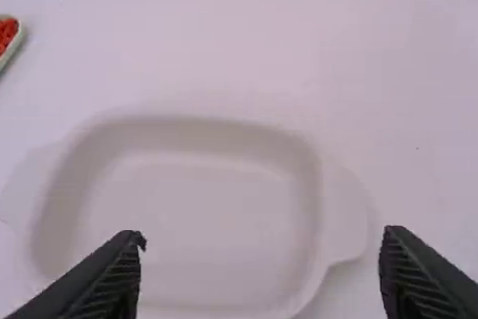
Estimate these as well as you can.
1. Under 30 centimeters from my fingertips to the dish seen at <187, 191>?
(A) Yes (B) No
(A) Yes
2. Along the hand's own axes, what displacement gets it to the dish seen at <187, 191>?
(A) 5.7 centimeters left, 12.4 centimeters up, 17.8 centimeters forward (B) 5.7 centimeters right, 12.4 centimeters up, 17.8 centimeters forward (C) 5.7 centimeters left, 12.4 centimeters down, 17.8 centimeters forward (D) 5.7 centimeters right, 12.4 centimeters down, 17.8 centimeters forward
(C) 5.7 centimeters left, 12.4 centimeters down, 17.8 centimeters forward
